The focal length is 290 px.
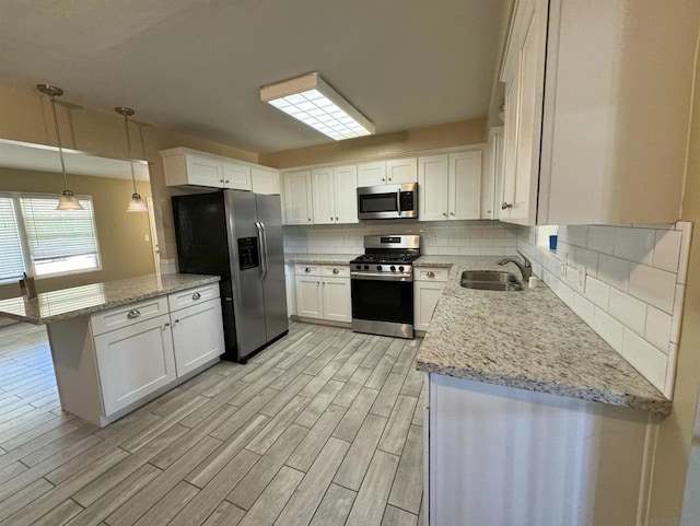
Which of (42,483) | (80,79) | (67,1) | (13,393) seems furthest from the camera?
(13,393)

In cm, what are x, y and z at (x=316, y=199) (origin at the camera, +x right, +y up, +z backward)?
(-46, 87, -397)

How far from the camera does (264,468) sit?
1.68 meters

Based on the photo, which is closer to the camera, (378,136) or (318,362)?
(318,362)

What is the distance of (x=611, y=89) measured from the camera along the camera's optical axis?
769mm

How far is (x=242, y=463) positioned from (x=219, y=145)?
136 inches

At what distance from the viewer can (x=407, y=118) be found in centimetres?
307

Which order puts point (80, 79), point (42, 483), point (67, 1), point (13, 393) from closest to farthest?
point (67, 1), point (42, 483), point (80, 79), point (13, 393)

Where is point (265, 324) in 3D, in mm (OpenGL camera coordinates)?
(-963, -696, -3285)

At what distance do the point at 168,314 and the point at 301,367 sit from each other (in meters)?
1.27

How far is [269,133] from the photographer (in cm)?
337

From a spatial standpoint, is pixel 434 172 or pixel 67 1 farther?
pixel 434 172

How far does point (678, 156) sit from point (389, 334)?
9.78ft

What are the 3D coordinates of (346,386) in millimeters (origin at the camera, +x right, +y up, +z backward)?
(-33, -1056, -2473)

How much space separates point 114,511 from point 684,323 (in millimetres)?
2404

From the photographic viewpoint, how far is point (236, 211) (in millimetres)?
2887

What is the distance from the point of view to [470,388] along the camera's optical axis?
3.29 ft

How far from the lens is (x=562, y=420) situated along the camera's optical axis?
91 cm

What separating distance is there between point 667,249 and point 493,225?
2.85 meters

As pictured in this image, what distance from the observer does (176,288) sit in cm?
249

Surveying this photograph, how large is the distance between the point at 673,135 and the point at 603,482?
1.01 metres

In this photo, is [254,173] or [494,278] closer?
[494,278]

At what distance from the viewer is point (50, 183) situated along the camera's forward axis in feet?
15.8
